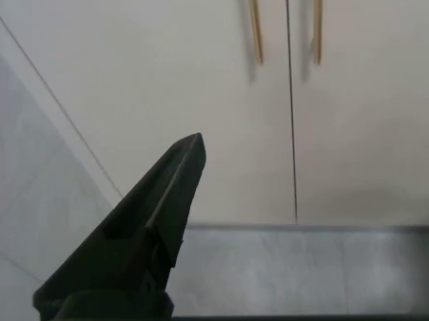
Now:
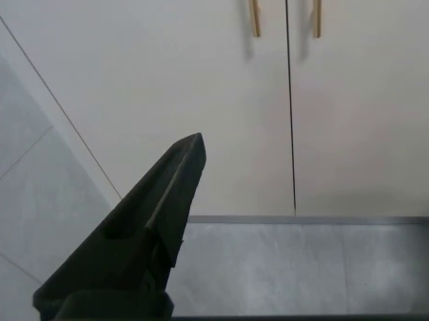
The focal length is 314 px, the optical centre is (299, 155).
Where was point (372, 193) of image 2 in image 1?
[371, 202]
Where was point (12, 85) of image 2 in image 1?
[28, 103]
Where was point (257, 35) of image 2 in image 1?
[259, 57]
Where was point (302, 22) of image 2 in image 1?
[303, 45]
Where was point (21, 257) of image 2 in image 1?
[35, 266]
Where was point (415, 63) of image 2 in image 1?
[411, 82]
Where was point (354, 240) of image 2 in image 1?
[353, 247]
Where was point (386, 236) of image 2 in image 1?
[385, 244]
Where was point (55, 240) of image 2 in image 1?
[66, 249]
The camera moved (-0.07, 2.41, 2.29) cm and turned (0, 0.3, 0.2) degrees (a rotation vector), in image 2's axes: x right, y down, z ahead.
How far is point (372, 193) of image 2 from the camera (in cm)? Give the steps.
Match in image 1: (371, 202)
Lens distortion: small
Corrected for the turn = (371, 202) rotated by (0, -0.3, -0.2) degrees = (369, 202)
Disparity in y = 202 − 193 = 9 px, too small to triangulate
Depth ≈ 70.3 cm
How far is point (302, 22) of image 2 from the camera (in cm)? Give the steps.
Match in image 1: (303, 45)
Lens distortion: small
Corrected for the turn = (303, 45) rotated by (0, -0.3, -0.2) degrees = (301, 45)
Disparity in y = 45 − 22 = 23 px
Pixels from centre = 45 − 155 = -110 px
Depth = (focal length × move down − pixels from centre × move ahead) ÷ disparity = (314 × 2.41 − (-110) × 2.29) ÷ 23 = (756.74 − (-251.9)) ÷ 23 = 1008.64 ÷ 23 = 43.9 cm
